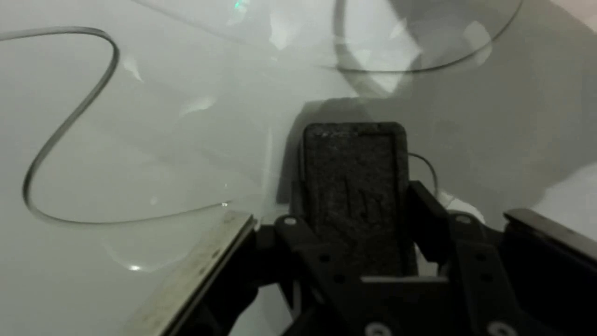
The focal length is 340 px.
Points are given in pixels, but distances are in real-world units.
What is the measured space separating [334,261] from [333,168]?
0.074 m

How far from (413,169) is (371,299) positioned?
143 mm

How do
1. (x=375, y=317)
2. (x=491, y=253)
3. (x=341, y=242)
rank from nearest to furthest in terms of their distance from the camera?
(x=375, y=317), (x=491, y=253), (x=341, y=242)

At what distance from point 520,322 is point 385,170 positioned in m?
0.098

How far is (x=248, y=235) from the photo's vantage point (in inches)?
4.49

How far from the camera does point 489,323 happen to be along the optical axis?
0.236ft

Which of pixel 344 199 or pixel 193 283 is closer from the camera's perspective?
pixel 193 283

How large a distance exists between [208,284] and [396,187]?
106mm

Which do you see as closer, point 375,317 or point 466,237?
point 375,317

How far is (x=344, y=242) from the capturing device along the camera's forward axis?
16.1cm

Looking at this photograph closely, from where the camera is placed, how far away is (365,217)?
0.161 metres

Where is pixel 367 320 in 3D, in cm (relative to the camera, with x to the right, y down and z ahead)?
(1.5, 3.2, 7.2)

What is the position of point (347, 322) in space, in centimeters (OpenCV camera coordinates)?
(1.0, 3.2, 7.1)

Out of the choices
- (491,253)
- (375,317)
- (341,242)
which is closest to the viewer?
(375,317)

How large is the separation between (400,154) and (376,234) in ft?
0.135

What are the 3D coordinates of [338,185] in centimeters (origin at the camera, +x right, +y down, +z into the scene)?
(1.9, 0.8, 16.2)

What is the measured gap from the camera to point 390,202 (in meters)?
0.163

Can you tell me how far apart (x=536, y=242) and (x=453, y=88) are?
12.3 cm

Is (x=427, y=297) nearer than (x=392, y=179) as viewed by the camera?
Yes

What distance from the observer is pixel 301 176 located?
0.578 ft

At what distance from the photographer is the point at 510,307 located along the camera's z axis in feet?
0.253

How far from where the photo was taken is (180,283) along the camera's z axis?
0.091 metres

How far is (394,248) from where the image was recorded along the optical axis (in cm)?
15.9
